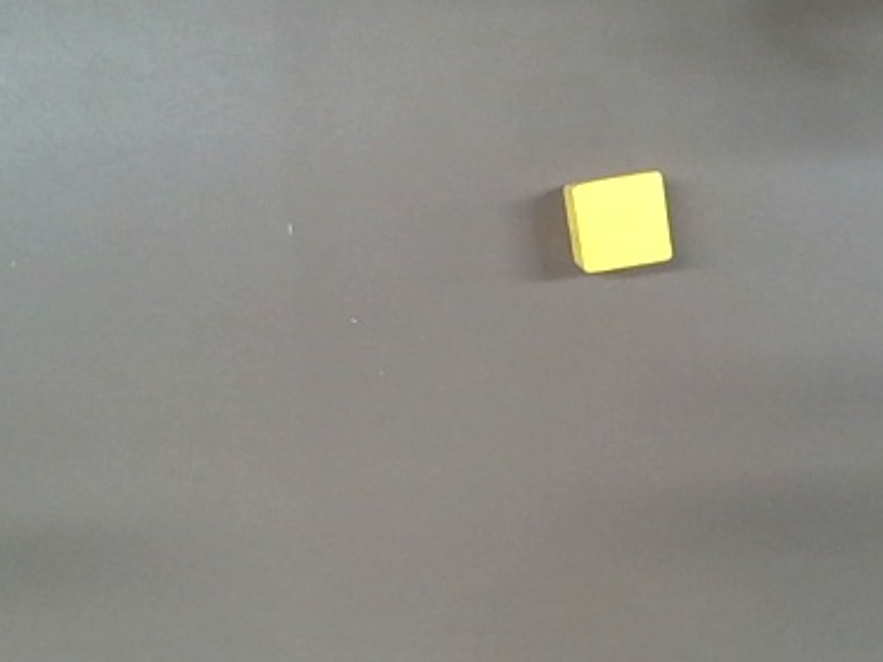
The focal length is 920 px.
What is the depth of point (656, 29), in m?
0.533
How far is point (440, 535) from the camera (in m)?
0.596
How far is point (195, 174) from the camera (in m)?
0.552
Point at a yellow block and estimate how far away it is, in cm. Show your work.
Location: (620, 219)
Edge pixels: (569, 230), (665, 215)
Size in pixels = √((665 - 569)² + (230 - 215)²) = 97 px
True size ≈ 5.3 cm
Distance = focal length · true size / size in pixels = 920 · 5.3 / 97 = 50.3 cm
